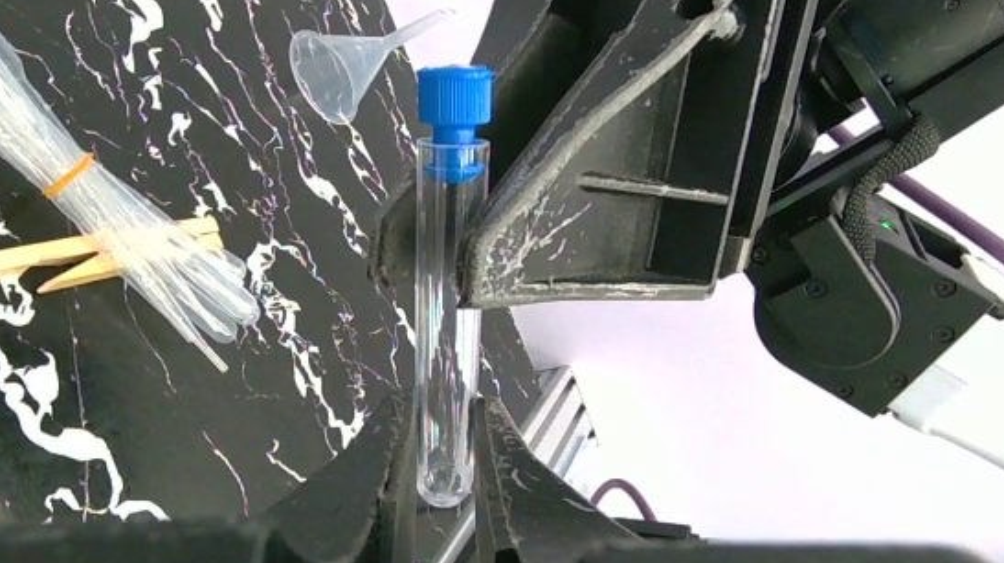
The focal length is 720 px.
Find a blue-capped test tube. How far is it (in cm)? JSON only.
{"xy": [452, 92], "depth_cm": 11.8}
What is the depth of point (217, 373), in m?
0.34
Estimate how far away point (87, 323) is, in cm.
28.7
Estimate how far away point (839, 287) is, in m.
0.23
